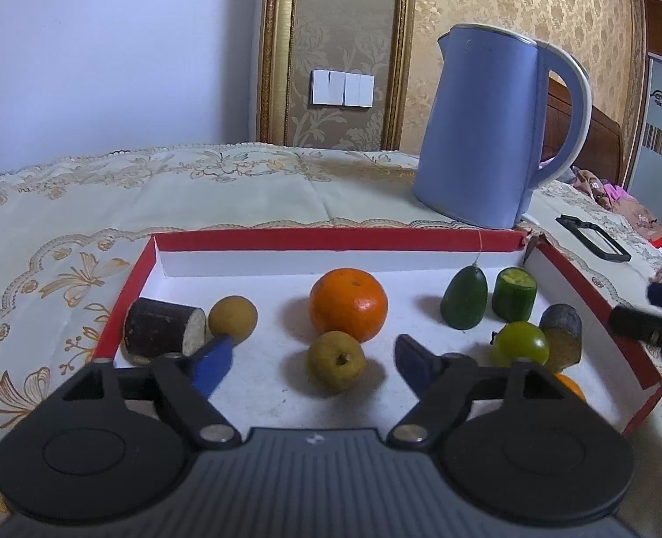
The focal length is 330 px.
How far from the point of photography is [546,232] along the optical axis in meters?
0.37

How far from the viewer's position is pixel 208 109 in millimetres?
727

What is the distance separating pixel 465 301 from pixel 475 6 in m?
1.15

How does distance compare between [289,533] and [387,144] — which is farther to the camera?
[387,144]

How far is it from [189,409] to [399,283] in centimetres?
18.7

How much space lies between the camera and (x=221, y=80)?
69.8 cm

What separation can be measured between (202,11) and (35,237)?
689mm

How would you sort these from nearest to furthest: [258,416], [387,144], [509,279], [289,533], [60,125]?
[289,533] → [258,416] → [509,279] → [60,125] → [387,144]

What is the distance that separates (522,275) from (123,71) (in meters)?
0.88

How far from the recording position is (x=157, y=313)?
13.7 cm

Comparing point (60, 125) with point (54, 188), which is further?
point (60, 125)

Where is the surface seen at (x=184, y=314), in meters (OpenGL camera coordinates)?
(-0.067, -0.021, -0.140)

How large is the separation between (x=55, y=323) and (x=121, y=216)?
155 mm

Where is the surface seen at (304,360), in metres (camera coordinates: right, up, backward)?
(-0.014, -0.048, -0.170)

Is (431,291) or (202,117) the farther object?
(202,117)

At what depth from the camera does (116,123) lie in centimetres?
63.8

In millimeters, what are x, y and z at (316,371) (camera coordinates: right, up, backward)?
(-7, -47, -145)

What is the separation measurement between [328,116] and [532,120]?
23.15 inches

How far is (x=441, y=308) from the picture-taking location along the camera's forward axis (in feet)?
0.69

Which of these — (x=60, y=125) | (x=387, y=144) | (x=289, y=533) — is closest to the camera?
(x=289, y=533)

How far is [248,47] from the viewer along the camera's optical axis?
2.207ft

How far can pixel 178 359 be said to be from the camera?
0.323 feet

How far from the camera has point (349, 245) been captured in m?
0.23
